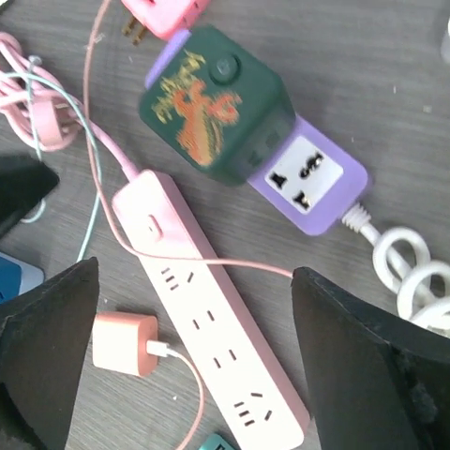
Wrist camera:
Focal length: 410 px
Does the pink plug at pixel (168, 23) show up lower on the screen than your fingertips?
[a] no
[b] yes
[a] no
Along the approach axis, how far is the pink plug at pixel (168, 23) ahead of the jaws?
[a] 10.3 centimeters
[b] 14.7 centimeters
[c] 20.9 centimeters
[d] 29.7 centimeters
[c] 20.9 centimeters
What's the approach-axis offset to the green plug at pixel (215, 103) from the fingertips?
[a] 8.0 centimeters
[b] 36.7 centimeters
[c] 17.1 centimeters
[a] 8.0 centimeters
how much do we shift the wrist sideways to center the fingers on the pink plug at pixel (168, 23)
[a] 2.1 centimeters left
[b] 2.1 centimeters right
[a] 2.1 centimeters left
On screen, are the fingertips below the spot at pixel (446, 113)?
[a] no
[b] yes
[b] yes
